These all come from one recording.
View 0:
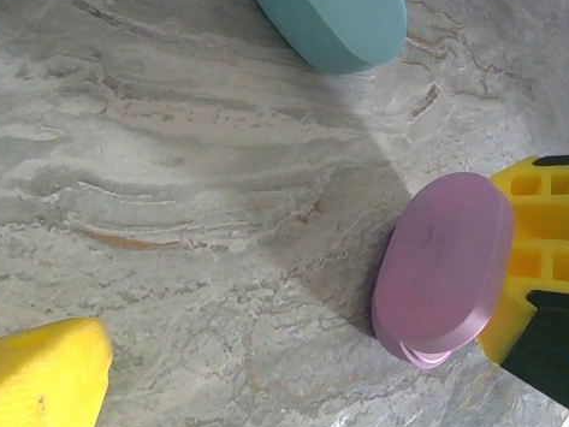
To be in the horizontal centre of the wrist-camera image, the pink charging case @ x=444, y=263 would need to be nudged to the left.
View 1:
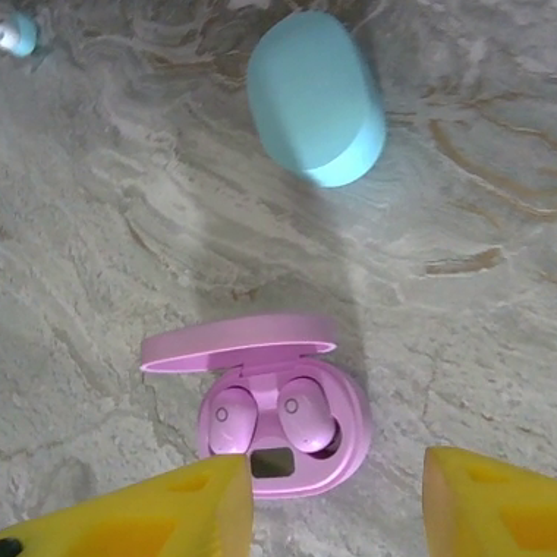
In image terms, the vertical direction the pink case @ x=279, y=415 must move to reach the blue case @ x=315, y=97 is up.
